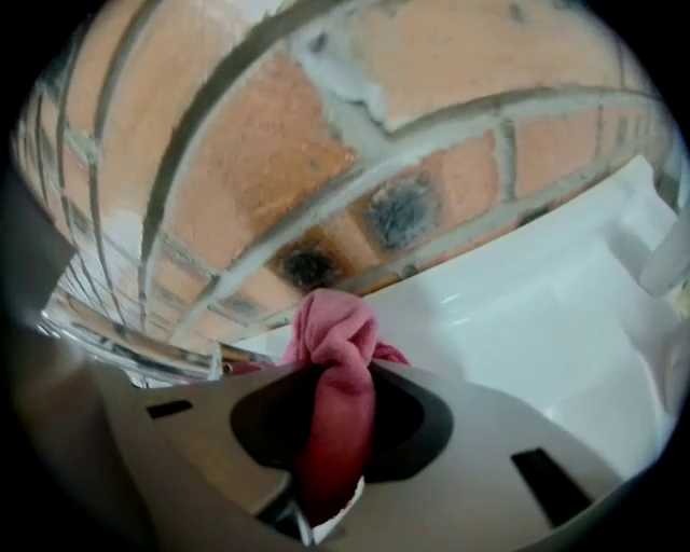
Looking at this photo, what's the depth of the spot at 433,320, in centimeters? Around 10.6 centimeters.
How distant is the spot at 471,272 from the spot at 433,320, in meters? My estimate is 0.043 meters.
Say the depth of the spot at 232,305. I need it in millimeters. Looks like 122 millimeters.
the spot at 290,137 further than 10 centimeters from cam no
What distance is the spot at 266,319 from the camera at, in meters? That's 0.143 meters.
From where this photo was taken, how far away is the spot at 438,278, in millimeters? It's about 105 millimeters away.
